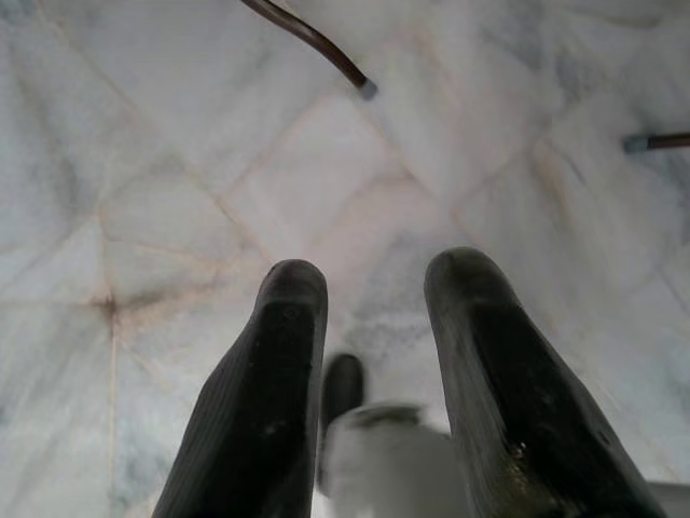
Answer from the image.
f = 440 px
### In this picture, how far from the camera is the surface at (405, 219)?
roughly 27.1 inches

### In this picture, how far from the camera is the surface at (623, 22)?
roughly 30.9 inches

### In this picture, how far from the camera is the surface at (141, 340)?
roughly 25.9 inches

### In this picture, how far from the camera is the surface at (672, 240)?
roughly 28.0 inches

